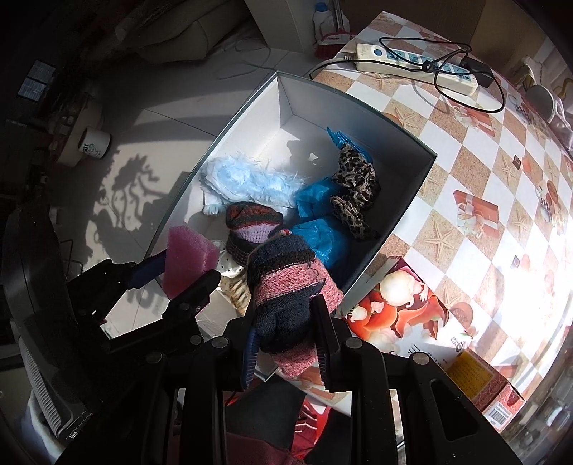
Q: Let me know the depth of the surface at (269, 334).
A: 9.6 centimeters
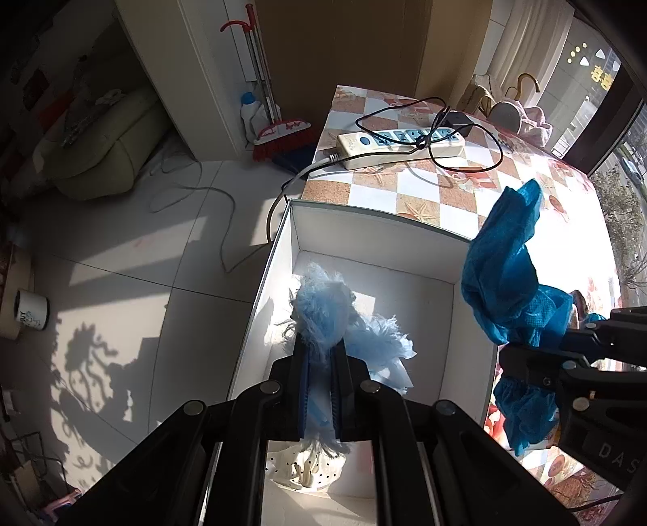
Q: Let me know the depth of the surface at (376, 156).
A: 32.8 centimeters
